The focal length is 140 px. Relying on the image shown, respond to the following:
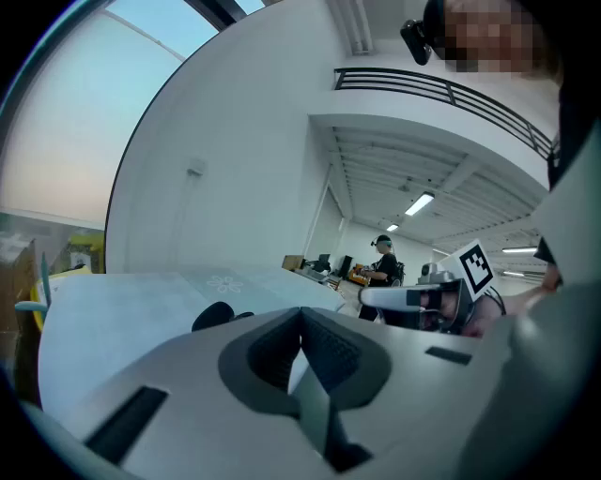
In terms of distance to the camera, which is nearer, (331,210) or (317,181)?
(317,181)

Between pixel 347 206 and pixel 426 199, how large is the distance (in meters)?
2.827

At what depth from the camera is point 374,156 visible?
1.903m

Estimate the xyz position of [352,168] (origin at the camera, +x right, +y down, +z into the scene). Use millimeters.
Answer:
(1039, -1405, 2537)

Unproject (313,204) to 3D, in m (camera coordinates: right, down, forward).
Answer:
(0.208, -0.543, 2.192)

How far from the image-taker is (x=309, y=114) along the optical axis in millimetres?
1301

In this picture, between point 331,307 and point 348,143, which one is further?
point 348,143

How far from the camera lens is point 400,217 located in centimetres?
380.6

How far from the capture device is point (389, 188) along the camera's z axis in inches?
104.62

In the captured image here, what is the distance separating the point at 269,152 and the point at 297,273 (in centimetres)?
157.9

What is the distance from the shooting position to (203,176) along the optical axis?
67.6 cm

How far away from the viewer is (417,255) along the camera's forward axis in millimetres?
4149

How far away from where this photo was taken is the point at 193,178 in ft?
2.073

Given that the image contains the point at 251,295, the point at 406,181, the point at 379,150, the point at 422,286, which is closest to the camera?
the point at 422,286

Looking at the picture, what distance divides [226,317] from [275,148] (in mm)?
1260

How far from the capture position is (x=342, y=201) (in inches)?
161.12

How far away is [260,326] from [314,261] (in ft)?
12.395
